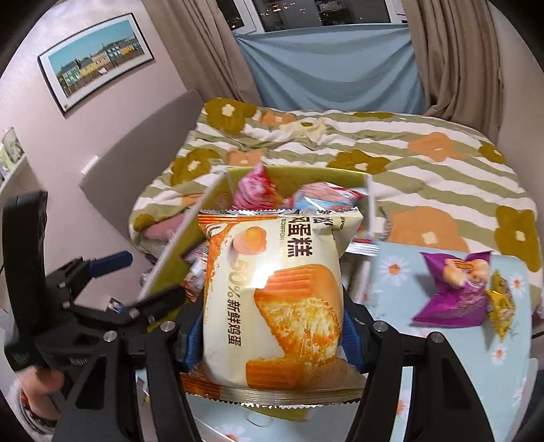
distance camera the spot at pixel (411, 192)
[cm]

Around 57.4 cm.

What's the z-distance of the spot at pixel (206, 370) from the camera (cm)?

7.3 cm.

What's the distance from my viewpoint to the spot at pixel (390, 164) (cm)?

Looks like 65.4 cm.

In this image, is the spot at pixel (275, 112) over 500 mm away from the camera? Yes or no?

yes

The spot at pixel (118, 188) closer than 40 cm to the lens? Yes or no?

no

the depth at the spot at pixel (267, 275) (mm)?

The depth is 86 mm.

